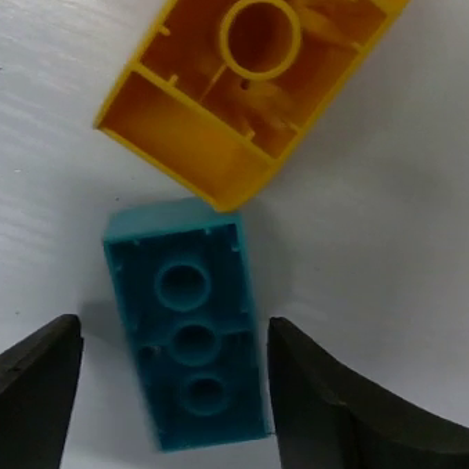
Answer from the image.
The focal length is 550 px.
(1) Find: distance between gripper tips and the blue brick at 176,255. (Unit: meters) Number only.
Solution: 0.031
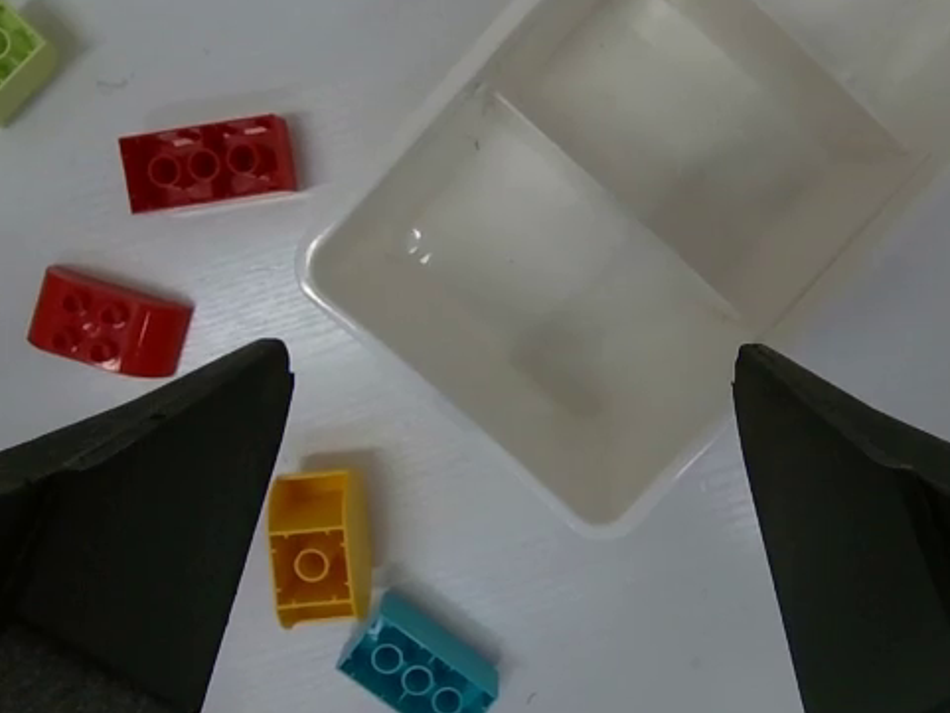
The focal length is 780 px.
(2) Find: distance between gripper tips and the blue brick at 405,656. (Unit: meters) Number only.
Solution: 0.241
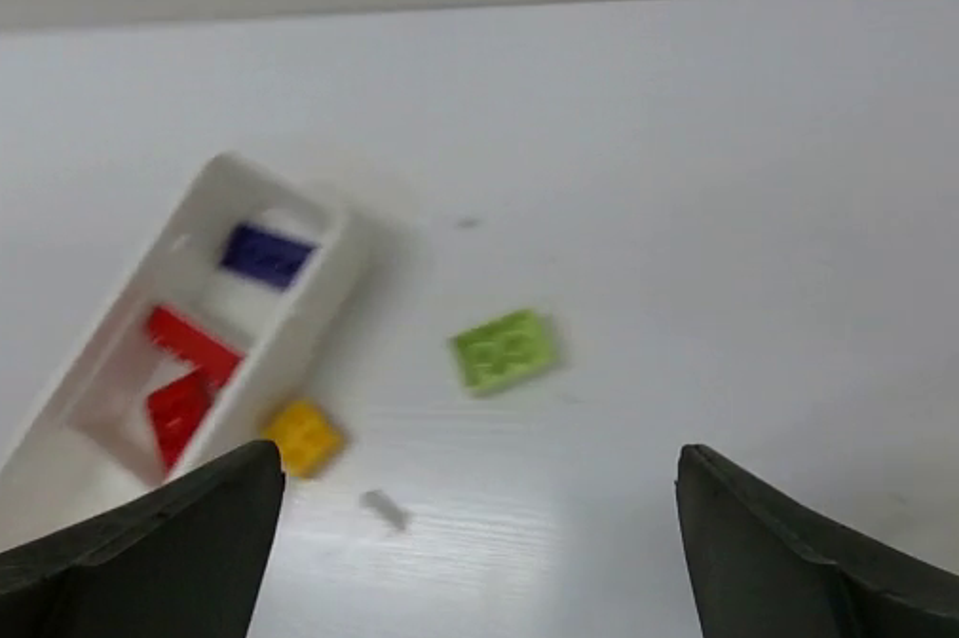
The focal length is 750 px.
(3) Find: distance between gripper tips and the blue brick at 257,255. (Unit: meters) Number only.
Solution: 0.332
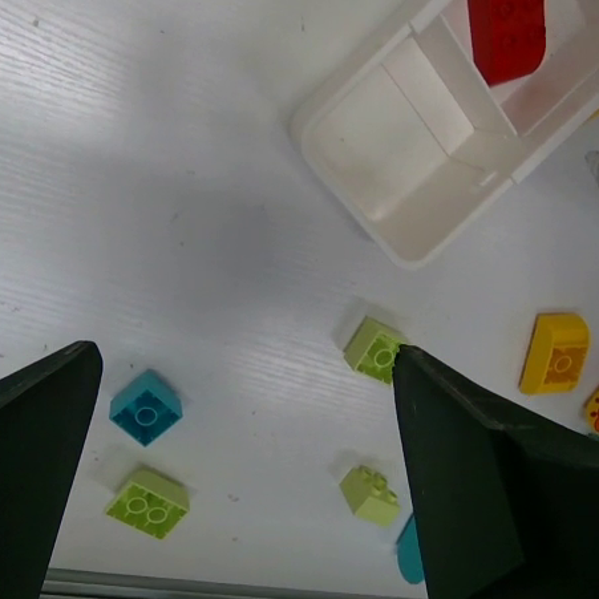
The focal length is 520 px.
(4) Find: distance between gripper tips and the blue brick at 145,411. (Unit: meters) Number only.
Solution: 0.193
